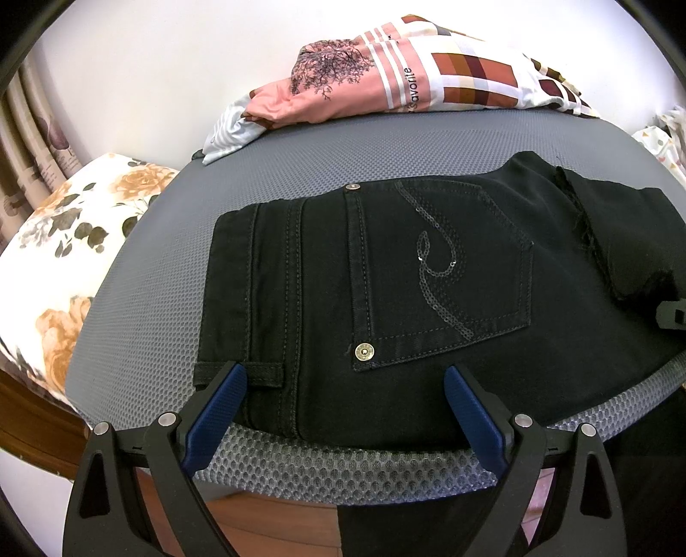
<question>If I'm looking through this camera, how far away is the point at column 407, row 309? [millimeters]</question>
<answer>about 130 millimeters</answer>
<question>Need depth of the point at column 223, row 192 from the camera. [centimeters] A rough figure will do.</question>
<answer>about 32 centimeters</answer>
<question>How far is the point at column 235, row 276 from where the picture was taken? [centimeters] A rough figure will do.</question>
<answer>about 14 centimeters</answer>
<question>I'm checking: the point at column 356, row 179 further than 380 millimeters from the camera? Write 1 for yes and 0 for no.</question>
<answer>0</answer>
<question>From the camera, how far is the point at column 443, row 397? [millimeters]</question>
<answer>about 106 millimeters</answer>
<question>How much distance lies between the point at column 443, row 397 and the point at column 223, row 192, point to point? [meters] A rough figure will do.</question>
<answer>about 0.35 meters</answer>
